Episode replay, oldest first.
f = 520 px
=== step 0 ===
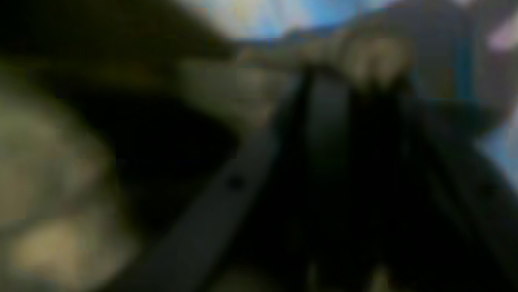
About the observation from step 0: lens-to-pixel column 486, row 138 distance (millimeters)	143
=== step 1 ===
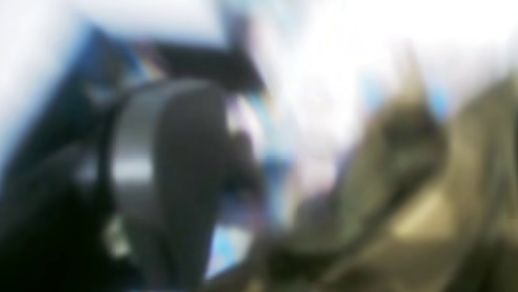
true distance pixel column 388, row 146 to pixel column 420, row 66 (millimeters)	44
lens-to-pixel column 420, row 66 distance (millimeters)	223
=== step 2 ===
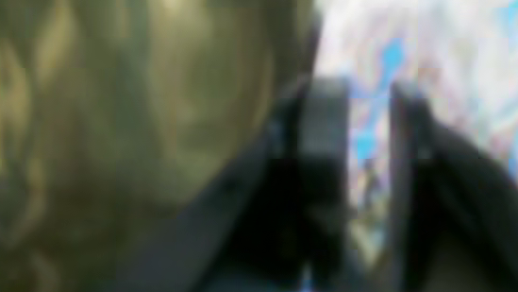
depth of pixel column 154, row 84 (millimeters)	254
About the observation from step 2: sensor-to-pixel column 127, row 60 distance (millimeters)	252
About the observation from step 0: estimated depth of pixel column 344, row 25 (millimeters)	133
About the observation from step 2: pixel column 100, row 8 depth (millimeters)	250
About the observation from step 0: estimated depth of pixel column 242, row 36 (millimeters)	131
